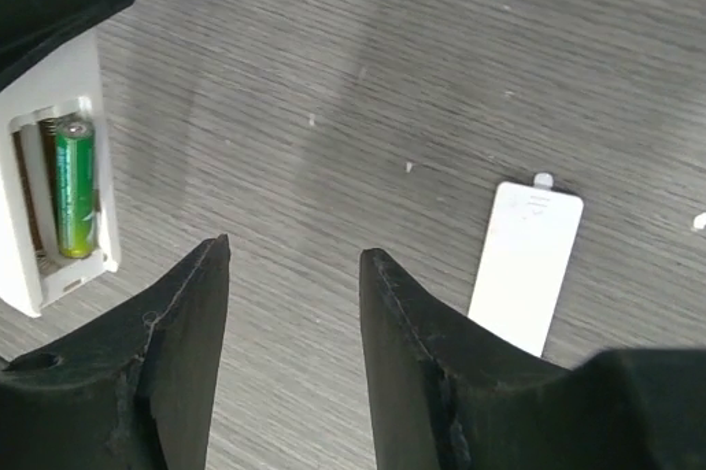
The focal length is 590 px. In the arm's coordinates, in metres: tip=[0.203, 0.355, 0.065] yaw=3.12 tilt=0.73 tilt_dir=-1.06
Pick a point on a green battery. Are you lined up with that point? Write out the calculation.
Green battery: at (76, 207)
Going straight down, the gripper lands at: (360, 205)
Gap right in the image ≈ -0.063 m
Gap up in the image ≈ 0.008 m
Image right, in the arm's axes = (cos(yaw), sin(yaw)) = (cos(3.12), sin(3.12)) = (-1.000, 0.022)
Image up, in the arm's axes = (-sin(yaw), cos(yaw)) = (-0.022, -1.000)
Move = gap right × image right + gap up × image up = -0.063 × (-1.000, 0.022) + 0.008 × (-0.022, -1.000) = (0.063, -0.009) m
New position = tip + move = (0.203, 0.355) + (0.063, -0.009) = (0.266, 0.346) m
Length of the move = √(0.063² + (-0.009)²) = 0.064 m
Lined up (within 0.02 m)? 0.064 ≥ 0.02, so no
